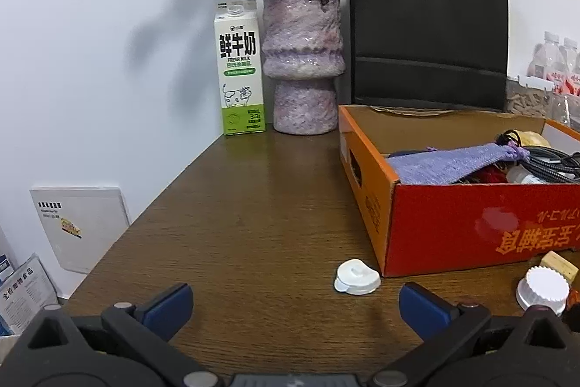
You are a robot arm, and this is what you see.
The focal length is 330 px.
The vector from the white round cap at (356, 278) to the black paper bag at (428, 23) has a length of 427 mm.
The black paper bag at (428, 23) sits 418 mm from the camera.
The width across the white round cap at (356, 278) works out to 30 mm.
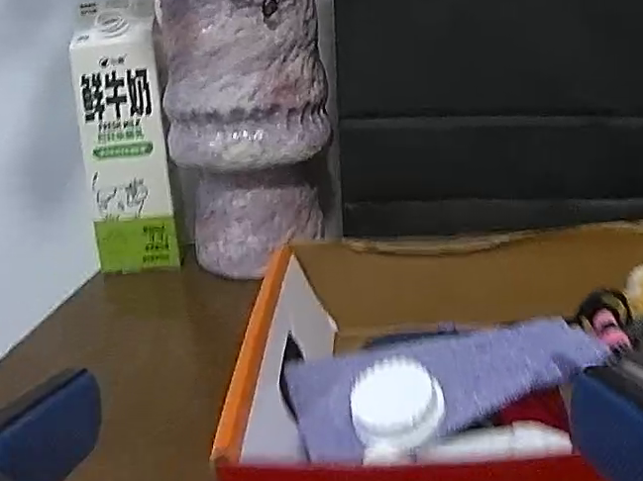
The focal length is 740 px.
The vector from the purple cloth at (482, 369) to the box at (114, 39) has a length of 421 mm.
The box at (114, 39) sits 593 mm from the camera.
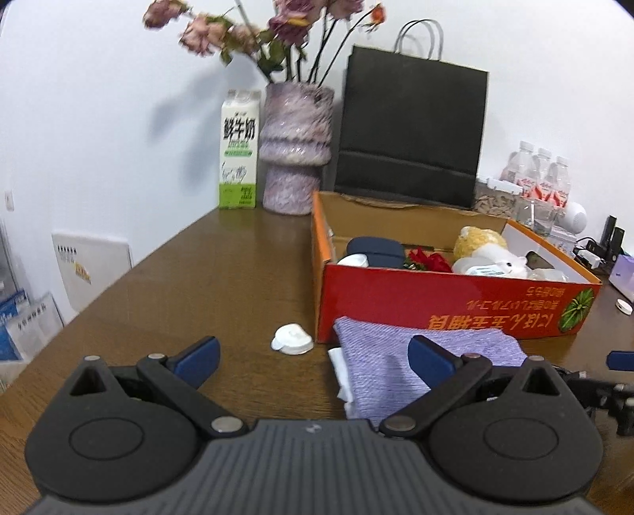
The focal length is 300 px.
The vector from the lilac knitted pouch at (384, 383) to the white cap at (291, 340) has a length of 86 mm.
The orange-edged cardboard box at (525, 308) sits 223 mm from the camera.
